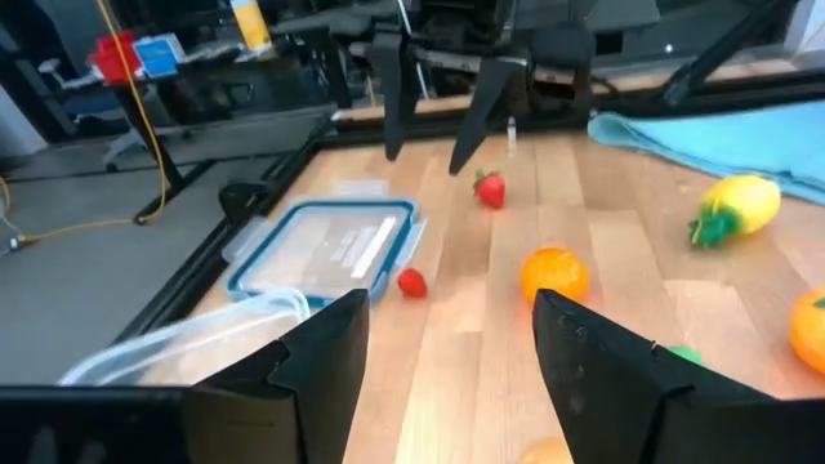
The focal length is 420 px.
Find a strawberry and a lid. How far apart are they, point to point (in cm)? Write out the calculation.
Strawberry: at (487, 186), depth ~ 45.1 cm
Lid: at (328, 251), depth ~ 44.1 cm
Offset in the image plane ~ 18.4 cm
Depth offset = 45.1 - 44.1 = 1.0 cm
Distance = sqrt(offset in the image plane**2 + depth offset**2) = sqrt(18.4**2 + 1.0**2) = 18.4 cm
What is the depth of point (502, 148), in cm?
56.8
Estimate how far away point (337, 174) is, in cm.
59.2
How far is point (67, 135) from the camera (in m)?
3.736
